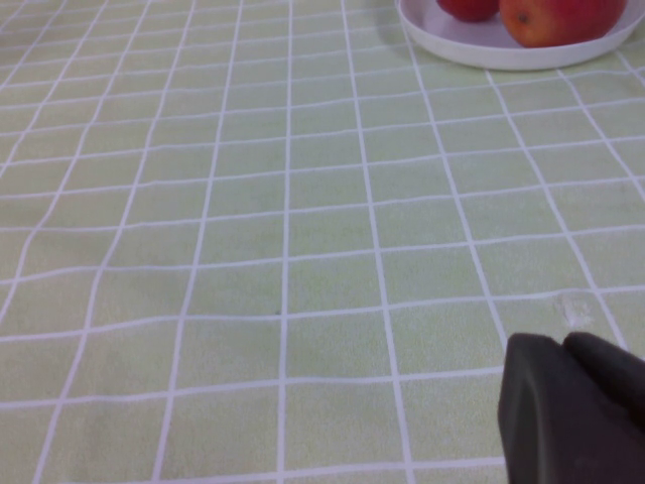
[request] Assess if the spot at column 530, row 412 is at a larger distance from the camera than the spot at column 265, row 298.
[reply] No
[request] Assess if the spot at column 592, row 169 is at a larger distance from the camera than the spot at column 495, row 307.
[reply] Yes
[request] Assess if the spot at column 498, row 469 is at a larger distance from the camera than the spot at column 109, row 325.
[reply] No
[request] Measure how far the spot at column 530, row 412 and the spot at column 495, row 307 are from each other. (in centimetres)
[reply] 20.3 centimetres
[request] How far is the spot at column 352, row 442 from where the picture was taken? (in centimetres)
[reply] 23.6 centimetres
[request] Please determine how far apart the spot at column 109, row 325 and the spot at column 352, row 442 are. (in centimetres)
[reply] 13.5 centimetres
